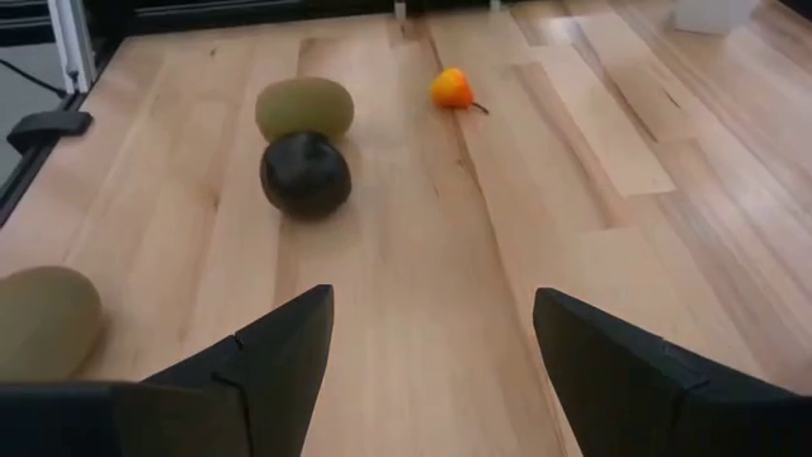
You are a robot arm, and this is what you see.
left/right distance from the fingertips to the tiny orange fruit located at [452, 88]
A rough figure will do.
3 centimeters to the right.
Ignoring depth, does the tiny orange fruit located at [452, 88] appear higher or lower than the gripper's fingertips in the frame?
Higher.
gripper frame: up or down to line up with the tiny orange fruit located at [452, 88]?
Up.
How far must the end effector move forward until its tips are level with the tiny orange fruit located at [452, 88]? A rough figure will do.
26 centimeters.
